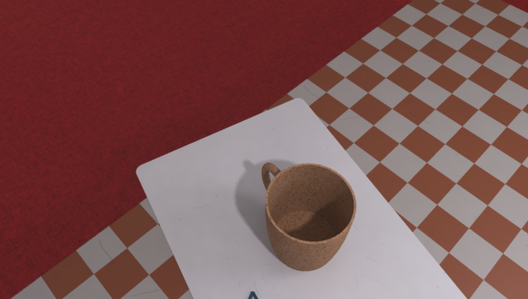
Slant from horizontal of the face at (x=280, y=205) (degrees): 84°
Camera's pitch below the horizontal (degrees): 55°
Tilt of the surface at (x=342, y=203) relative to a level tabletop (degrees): 88°
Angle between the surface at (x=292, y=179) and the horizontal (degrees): 89°
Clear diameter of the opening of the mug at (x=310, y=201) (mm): 92 millimeters
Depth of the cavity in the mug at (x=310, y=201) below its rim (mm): 97 millimeters
